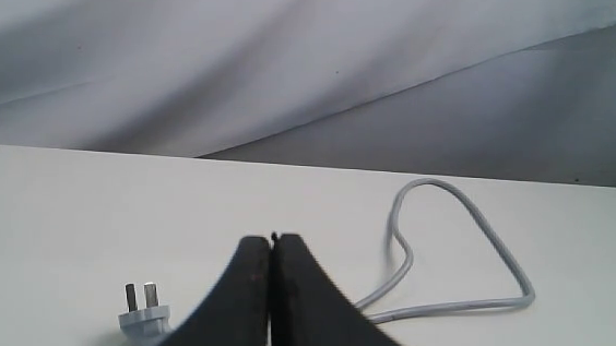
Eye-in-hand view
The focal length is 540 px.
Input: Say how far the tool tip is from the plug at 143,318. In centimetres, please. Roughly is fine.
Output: 29 cm
